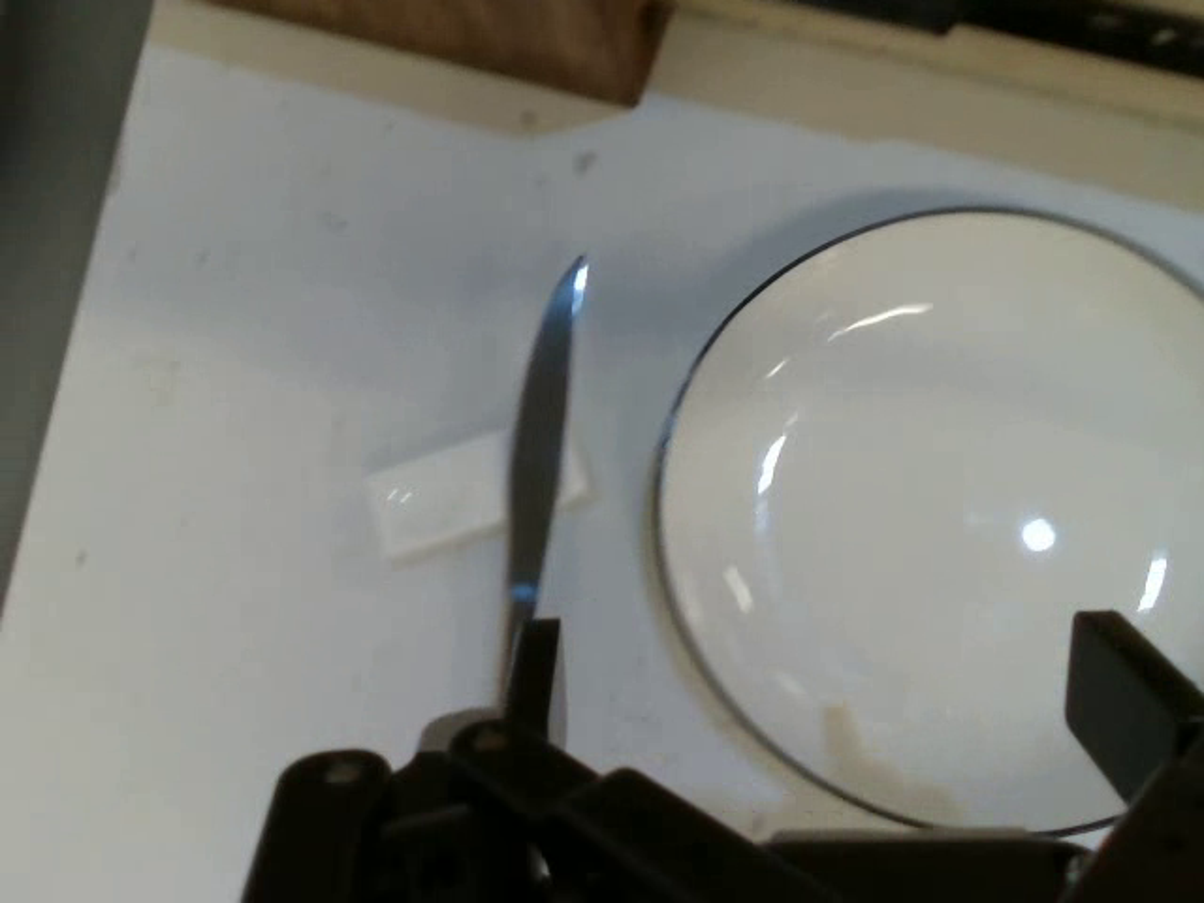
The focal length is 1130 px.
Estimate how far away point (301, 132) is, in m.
0.425
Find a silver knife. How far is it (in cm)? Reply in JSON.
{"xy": [537, 446], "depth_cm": 37.3}
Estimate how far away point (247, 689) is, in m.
0.388
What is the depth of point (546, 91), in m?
0.409
